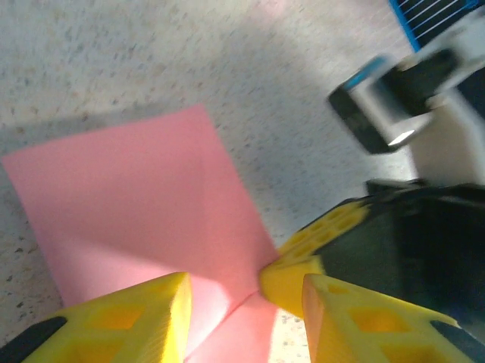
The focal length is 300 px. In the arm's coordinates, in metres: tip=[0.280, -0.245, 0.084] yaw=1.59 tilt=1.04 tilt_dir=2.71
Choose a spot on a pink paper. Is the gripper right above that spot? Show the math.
Pink paper: pixel (137, 202)
Where the gripper would land: (159, 296)
Gap right in the image ≈ -0.020 m
Gap up in the image ≈ 0.044 m
Image right, in the arm's axes = (cos(yaw), sin(yaw)) = (cos(1.59), sin(1.59)) = (-0.019, 1.000)
Image up, in the arm's axes = (-sin(yaw), cos(yaw)) = (-1.000, -0.019)
Move = gap right * image right + gap up * image up = -0.020 * (-0.019, 1.000) + 0.044 * (-1.000, -0.019) = (-0.044, -0.021) m
Goal = tip + move = (0.280, -0.245) + (-0.044, -0.021) = (0.236, -0.266) m
Length of the move = sqrt((-0.044)^2 + (-0.021)^2) = 0.049 m
Lined up (within 0.02 m)? 0.049 >= 0.02, so no
